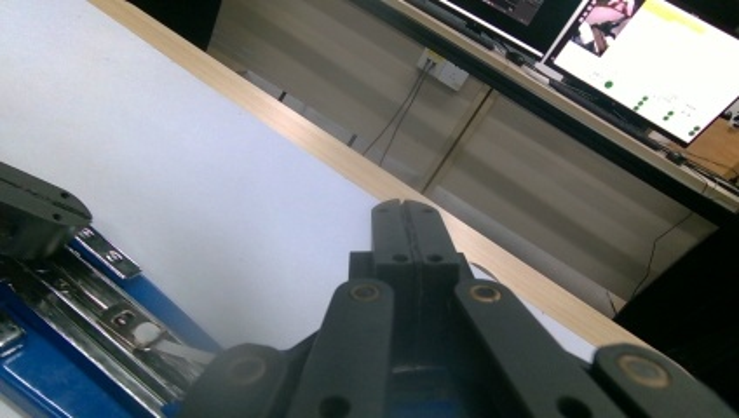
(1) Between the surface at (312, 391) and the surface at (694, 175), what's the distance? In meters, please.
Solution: 1.42 m
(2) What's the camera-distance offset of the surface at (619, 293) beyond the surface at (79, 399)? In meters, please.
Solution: 1.24 m
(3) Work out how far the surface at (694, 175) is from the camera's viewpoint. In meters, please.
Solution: 1.10 m
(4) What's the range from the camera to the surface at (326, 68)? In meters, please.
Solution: 1.38 m
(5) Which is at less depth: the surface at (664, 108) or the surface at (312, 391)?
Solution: the surface at (312, 391)
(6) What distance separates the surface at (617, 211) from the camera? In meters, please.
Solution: 1.27 m
